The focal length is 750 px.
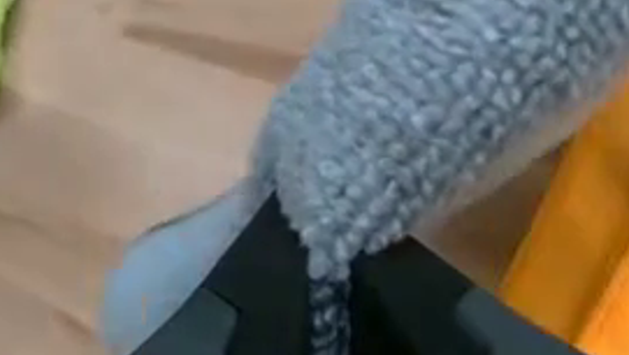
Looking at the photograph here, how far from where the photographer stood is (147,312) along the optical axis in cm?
13.8

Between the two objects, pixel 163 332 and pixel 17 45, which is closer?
pixel 163 332

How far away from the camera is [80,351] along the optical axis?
358 millimetres

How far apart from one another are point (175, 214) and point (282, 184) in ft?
0.818

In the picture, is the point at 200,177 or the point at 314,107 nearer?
the point at 314,107

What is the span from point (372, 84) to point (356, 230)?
0.78 inches

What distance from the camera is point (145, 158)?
349mm

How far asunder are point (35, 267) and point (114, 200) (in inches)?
2.31

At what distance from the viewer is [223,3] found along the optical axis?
1.100 feet

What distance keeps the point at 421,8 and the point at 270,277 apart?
0.042m

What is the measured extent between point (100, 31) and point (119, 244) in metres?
0.106

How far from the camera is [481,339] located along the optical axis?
0.067 meters

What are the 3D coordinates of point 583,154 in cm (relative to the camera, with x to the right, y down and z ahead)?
(8.3, -0.8, 24.3)

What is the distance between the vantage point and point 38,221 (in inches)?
14.65

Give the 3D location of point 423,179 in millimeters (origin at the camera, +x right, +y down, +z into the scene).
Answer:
(13, 0, 93)

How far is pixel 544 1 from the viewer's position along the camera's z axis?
3.76 inches

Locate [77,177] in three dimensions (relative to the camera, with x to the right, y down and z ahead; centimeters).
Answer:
(-11.7, 0.0, 36.4)

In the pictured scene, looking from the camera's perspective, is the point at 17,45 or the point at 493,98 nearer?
the point at 493,98

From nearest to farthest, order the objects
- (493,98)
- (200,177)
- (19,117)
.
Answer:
(493,98)
(200,177)
(19,117)

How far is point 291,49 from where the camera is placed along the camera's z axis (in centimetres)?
32.1

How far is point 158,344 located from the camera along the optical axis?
64mm

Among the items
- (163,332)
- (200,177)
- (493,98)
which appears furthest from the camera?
(200,177)

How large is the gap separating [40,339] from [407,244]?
1.059 feet
